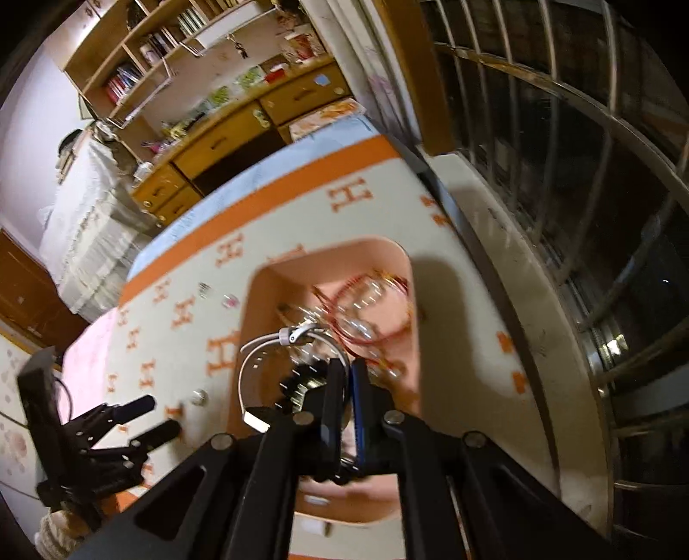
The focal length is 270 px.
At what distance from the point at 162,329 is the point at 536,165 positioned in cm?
72.6

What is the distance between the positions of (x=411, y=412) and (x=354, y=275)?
11.6cm

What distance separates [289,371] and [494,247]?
0.589 meters

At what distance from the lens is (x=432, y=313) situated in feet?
0.602

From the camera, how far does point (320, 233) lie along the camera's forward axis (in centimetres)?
27.1

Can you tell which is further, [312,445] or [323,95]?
[323,95]

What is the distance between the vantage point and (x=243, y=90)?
1080 mm

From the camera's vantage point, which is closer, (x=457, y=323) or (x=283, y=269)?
(x=457, y=323)

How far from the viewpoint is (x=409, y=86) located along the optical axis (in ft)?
1.994

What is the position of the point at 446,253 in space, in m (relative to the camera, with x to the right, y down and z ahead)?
(0.082, -0.035, 0.201)

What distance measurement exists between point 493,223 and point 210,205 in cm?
68.1

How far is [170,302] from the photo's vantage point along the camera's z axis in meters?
0.343

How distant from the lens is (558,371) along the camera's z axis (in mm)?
382

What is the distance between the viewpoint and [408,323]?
17.9cm

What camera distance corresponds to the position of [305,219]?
0.294m

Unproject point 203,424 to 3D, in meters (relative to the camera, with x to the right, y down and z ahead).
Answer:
(-0.143, 0.128, 0.214)

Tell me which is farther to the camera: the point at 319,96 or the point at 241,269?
the point at 319,96
